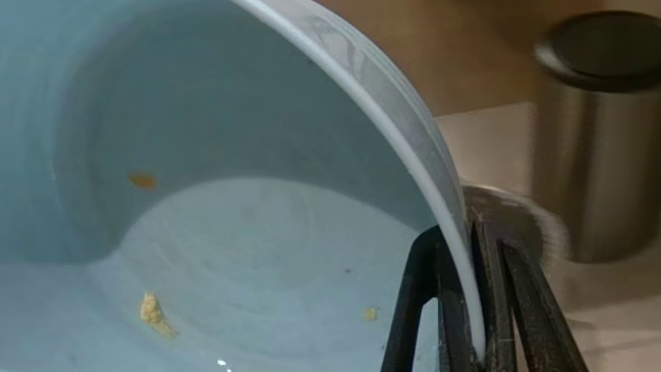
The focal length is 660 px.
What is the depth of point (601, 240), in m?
0.989
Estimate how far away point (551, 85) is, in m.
0.865
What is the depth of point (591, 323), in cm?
94.7
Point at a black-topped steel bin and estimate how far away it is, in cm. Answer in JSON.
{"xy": [613, 53], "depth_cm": 86.1}
